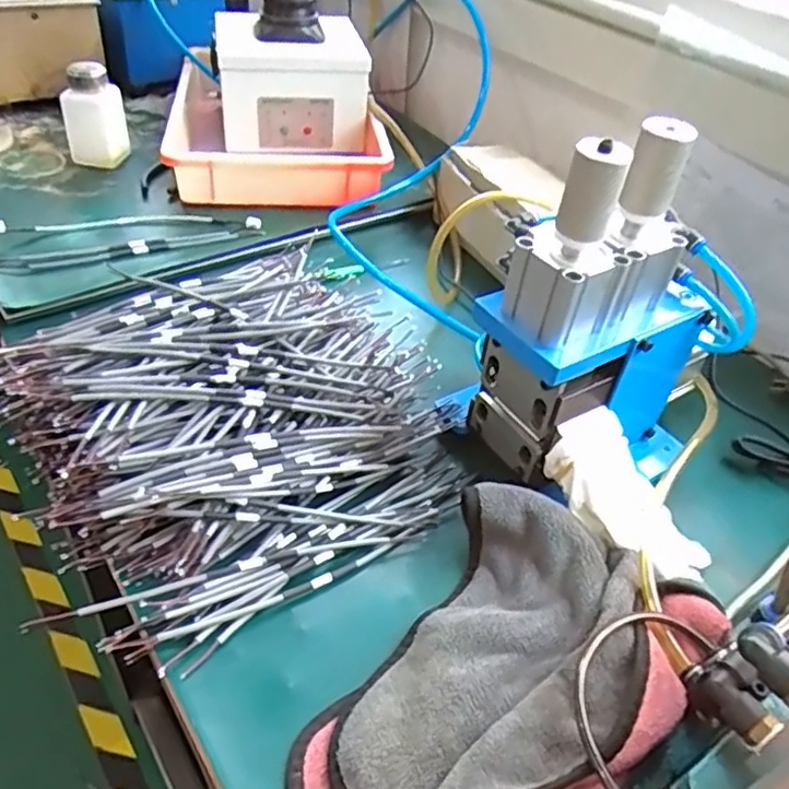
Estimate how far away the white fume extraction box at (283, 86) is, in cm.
86.7
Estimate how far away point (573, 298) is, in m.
0.419
